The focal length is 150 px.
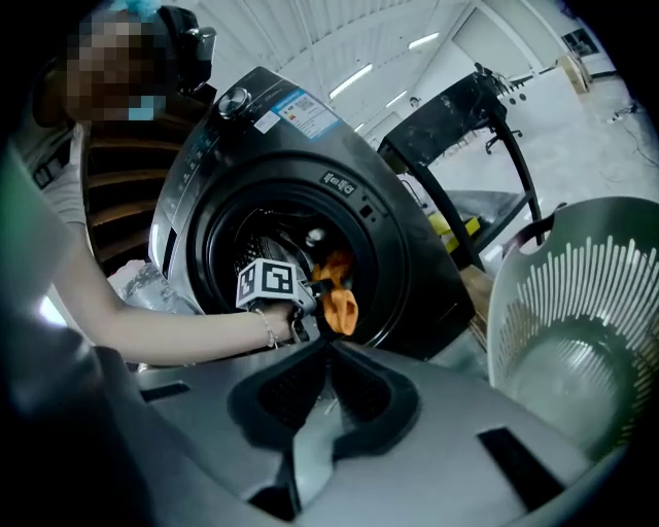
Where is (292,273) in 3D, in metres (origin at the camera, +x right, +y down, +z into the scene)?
(-0.065, 0.013, 0.250)

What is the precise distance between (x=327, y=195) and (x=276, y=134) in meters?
0.136

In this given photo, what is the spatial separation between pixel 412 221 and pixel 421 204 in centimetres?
70.7

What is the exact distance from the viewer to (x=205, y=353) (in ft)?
0.488

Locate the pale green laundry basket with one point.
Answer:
(577, 310)

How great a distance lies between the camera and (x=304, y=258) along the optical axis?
29.30 inches

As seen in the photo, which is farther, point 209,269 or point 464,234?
point 464,234

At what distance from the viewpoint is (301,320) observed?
0.802 feet

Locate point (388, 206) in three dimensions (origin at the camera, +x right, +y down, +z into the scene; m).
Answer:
(0.096, -0.101, 0.247)

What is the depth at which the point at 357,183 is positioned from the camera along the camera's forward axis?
0.778ft

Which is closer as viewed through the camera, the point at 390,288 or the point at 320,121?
the point at 320,121

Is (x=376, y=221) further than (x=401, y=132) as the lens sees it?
No

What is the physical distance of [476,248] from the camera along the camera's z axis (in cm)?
46.4

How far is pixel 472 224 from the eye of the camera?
49.7 centimetres

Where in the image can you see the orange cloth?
(340, 308)

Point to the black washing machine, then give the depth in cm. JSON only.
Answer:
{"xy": [340, 197], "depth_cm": 24.8}

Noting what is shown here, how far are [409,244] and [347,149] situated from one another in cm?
19.6

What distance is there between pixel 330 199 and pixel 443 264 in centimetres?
26.2

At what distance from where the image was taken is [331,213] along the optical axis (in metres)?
0.259

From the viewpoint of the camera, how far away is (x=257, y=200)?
0.824 feet
